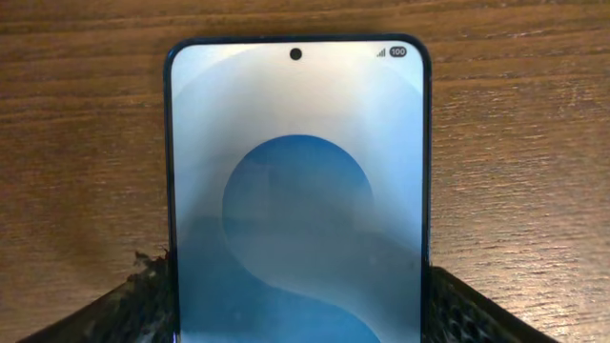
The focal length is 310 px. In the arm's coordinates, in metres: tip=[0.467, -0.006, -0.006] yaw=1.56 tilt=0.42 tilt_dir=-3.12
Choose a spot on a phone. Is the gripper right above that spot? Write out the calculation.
Phone: pixel (297, 110)
Spot straight below the gripper: (302, 281)
Offset right in the picture ≈ -0.002 m
Offset up in the picture ≈ 0.051 m
Picture right, in the arm's axes = (cos(yaw), sin(yaw)) = (cos(1.56), sin(1.56)) = (0.011, 1.000)
Picture up, in the arm's axes = (-sin(yaw), cos(yaw)) = (-1.000, 0.011)
Move = offset right × picture right + offset up × picture up = -0.002 × (0.011, 1.000) + 0.051 × (-1.000, 0.011) = (-0.051, -0.001) m
Goal = tip + move = (0.467, -0.006) + (-0.051, -0.001) = (0.416, -0.007) m
Length of the move = √((-0.051)² + (-0.001)²) = 0.051 m
Lined up (within 0.02 m)? 0.051 ≥ 0.02, so no
